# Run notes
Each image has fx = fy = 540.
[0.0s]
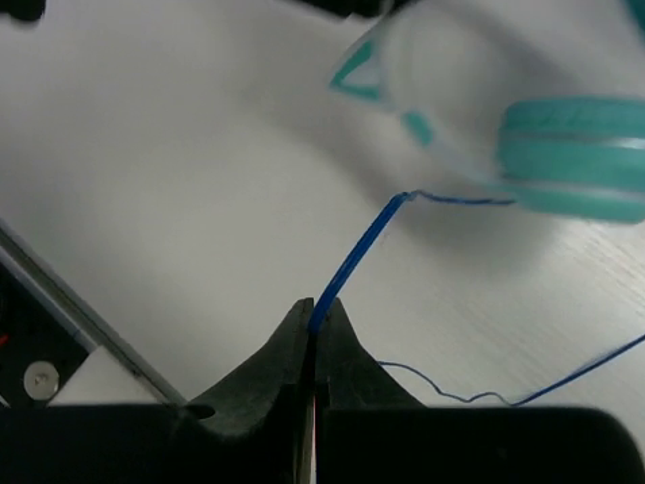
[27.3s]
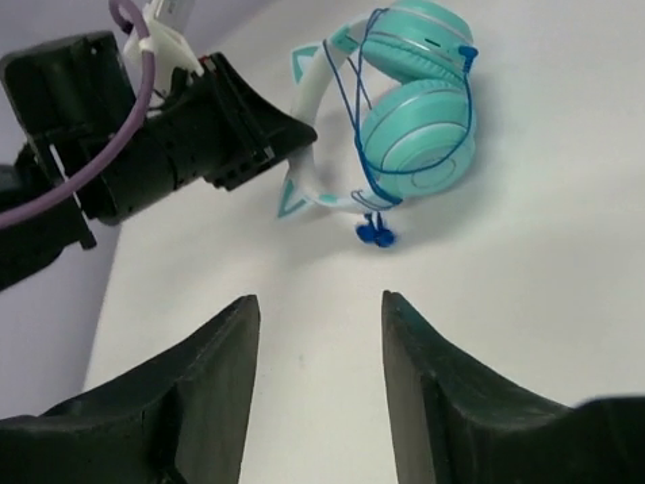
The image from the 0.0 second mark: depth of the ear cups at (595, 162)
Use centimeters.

20.1 cm.

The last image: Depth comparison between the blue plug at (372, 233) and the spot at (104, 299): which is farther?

The spot at (104, 299).

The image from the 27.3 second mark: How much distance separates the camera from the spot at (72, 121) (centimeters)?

32.6 cm.

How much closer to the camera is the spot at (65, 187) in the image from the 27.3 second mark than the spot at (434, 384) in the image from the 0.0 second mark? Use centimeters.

5.5 cm.

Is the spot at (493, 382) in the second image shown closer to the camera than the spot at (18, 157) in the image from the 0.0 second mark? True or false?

True.

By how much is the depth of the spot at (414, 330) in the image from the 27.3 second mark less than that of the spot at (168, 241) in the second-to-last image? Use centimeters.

30.5 cm.

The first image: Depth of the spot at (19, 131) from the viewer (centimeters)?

45.2 cm.

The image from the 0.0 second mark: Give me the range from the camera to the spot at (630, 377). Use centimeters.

34.6 cm.

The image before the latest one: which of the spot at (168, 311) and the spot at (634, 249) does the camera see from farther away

The spot at (168, 311).

